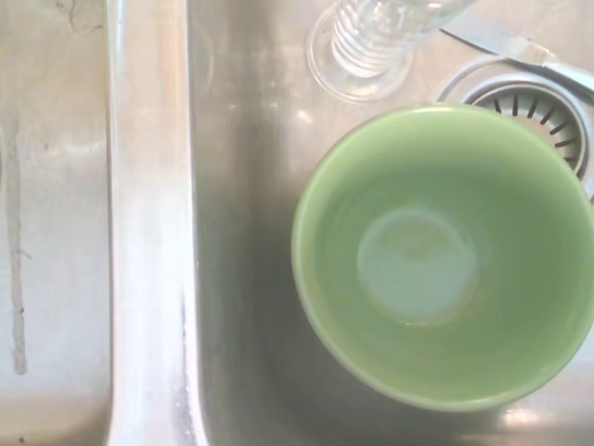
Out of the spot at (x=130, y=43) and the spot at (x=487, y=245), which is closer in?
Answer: the spot at (x=130, y=43)
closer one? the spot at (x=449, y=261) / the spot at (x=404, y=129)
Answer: the spot at (x=404, y=129)
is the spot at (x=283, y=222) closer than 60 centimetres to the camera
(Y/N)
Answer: Y
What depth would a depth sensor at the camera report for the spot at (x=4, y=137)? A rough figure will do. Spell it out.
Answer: forty-two centimetres
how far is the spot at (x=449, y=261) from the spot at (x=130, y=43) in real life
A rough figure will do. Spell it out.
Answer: twenty-five centimetres
